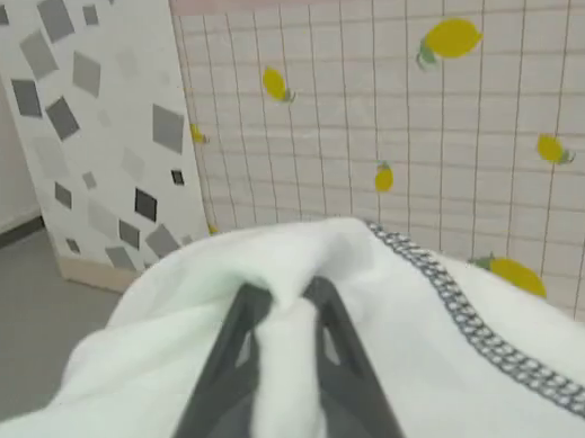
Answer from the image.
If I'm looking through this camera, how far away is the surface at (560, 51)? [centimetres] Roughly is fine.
70 centimetres
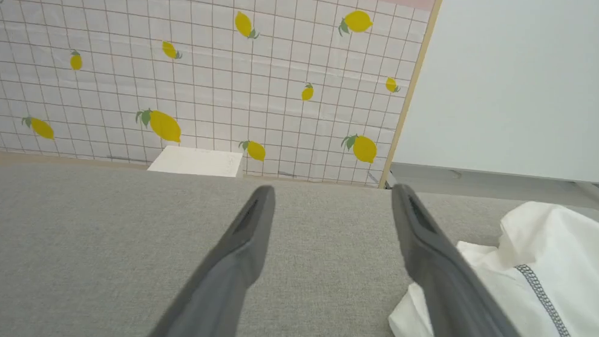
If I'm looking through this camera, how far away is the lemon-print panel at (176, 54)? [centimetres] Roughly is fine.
78 centimetres
